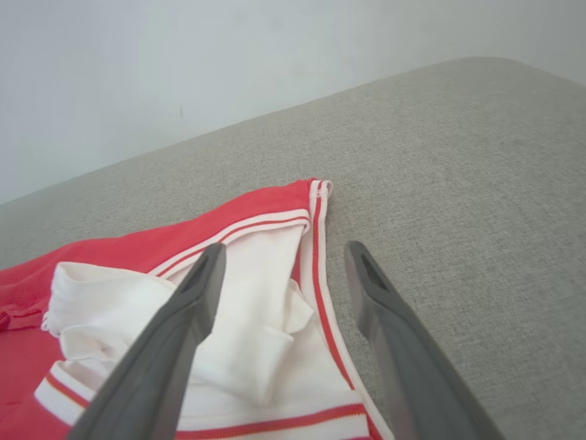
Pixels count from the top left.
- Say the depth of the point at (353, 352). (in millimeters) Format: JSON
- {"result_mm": 132}
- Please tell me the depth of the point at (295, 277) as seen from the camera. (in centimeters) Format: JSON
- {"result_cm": 16.6}
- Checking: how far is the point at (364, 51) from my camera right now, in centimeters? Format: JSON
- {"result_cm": 50.7}
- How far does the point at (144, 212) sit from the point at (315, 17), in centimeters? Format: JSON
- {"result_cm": 40.3}
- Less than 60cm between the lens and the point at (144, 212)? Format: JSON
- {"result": true}
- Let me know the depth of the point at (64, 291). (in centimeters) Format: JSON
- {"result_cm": 15.4}
